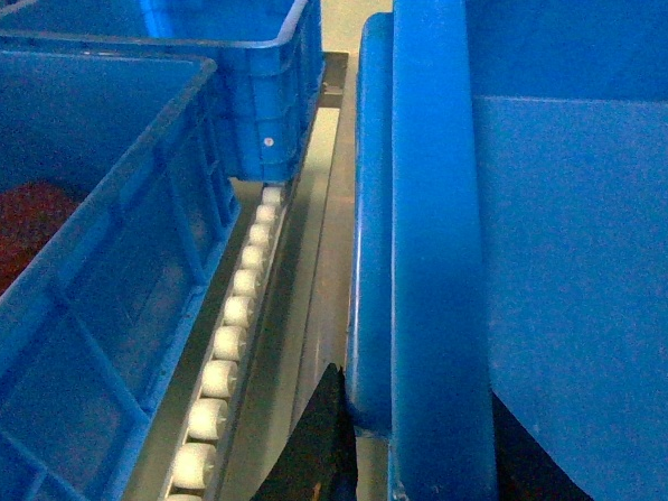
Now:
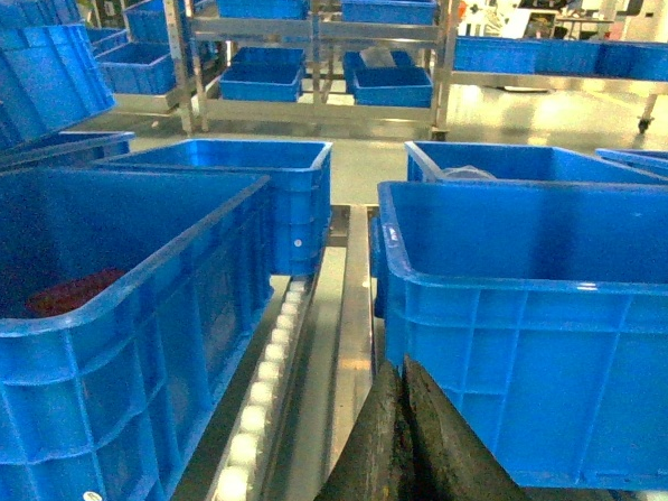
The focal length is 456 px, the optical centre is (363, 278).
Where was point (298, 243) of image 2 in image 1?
[269, 143]
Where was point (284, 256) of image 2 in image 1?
[252, 159]
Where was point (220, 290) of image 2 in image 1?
[145, 269]
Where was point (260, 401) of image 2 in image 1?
[214, 390]
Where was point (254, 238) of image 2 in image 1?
[198, 162]
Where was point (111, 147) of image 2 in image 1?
out of view
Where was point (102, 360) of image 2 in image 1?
out of view
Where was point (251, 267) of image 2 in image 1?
[197, 201]
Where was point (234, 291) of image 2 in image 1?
[172, 251]
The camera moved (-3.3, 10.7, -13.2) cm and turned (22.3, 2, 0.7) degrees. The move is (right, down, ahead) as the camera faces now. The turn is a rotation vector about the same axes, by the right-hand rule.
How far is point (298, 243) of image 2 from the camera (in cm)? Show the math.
In image 1: (269, 143)
Lens distortion: small
Corrected for the turn = (269, 143) rotated by (-22.3, -2, -0.7) degrees = (255, 325)
Disparity in y = 325 - 243 = 82 px
Pixels from centre = 325 - 278 = 47 px
Depth = (focal length * move down - pixels from centre * move ahead) / disparity = (456 * 10.7 - 47 * (-13.2)) / 82 = (4879.2 - (-620.4)) / 82 = 5499.6 / 82 = 67.1 cm
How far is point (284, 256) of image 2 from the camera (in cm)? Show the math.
In image 1: (252, 159)
Lens distortion: small
Corrected for the turn = (252, 159) rotated by (-22.3, -2, -0.7) degrees = (237, 341)
Disparity in y = 341 - 256 = 85 px
Pixels from centre = 341 - 278 = 63 px
Depth = (focal length * move down - pixels from centre * move ahead) / disparity = (456 * 10.7 - 63 * (-13.2)) / 85 = (4879.2 - (-831.6)) / 85 = 5710.8 / 85 = 67.2 cm
